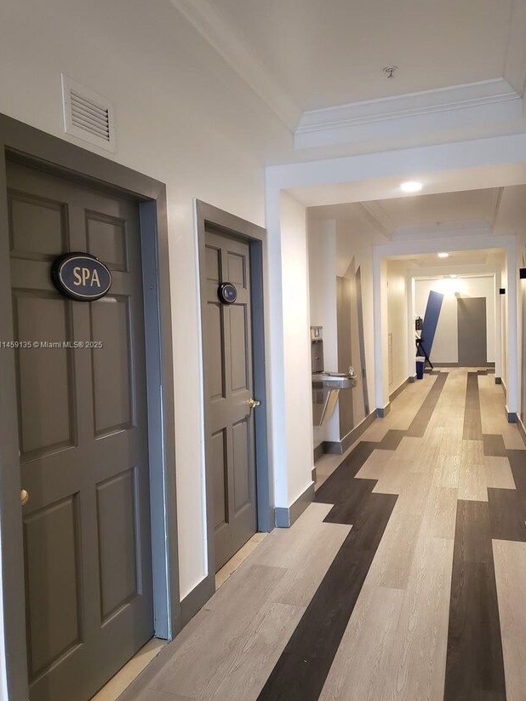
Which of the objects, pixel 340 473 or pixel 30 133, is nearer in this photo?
pixel 30 133

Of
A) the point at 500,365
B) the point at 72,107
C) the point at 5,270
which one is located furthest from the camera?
the point at 500,365

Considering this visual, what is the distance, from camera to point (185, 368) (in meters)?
2.69

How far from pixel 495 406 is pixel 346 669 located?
7359mm

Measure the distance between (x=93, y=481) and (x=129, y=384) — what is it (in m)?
0.45

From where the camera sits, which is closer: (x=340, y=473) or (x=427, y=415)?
(x=340, y=473)

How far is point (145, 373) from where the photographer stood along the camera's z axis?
2484 mm

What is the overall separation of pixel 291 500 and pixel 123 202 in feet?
8.19

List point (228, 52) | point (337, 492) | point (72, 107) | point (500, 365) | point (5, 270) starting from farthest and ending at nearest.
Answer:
point (500, 365) > point (337, 492) > point (228, 52) > point (72, 107) > point (5, 270)

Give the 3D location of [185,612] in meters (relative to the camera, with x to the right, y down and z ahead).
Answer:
(-0.38, 1.28, 2.63)

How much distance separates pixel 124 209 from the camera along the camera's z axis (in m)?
2.34

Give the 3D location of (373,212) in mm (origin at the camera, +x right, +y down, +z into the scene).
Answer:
(1293, -1619, 6272)

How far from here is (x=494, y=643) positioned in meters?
2.41

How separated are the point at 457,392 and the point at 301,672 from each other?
921cm

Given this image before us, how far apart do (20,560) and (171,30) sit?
6.56 feet

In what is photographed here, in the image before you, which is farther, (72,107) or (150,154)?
(150,154)

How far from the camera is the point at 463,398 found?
9.82 metres

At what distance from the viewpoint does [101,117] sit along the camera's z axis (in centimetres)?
209

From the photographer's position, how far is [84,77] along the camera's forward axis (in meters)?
2.02

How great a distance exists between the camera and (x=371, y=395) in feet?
25.0

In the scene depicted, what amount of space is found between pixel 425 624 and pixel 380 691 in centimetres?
54

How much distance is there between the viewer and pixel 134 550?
2426 millimetres

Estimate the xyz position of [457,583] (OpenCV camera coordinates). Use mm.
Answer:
(1066, 1278, 2948)
